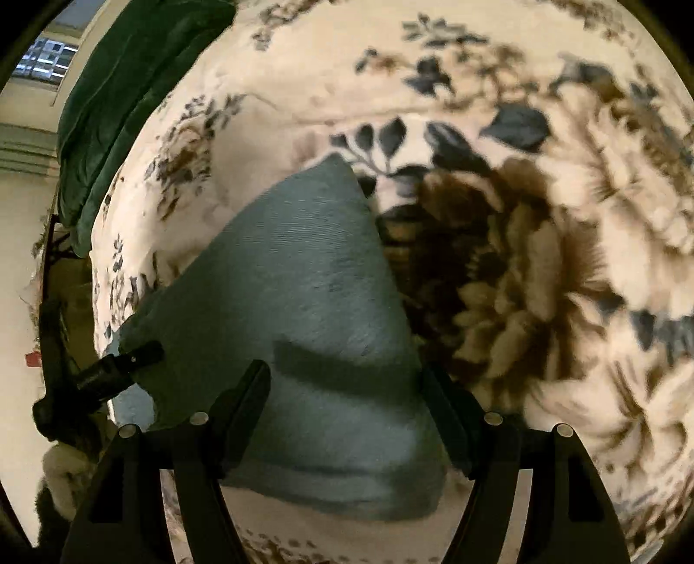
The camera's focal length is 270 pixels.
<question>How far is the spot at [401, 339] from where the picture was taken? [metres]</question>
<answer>0.129m.</answer>
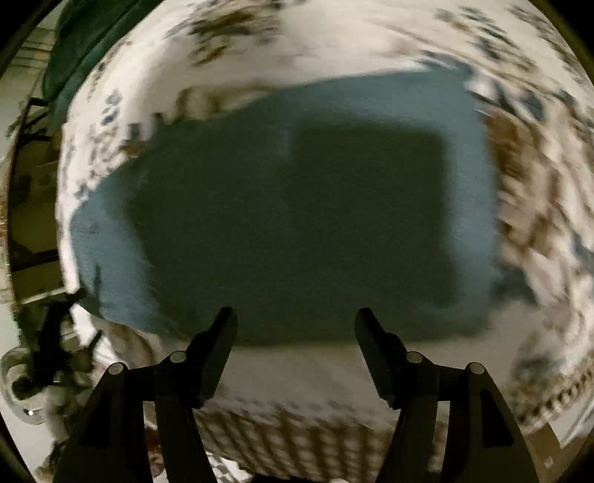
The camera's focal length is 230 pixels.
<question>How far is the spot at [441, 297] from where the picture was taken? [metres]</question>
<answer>0.152m.</answer>
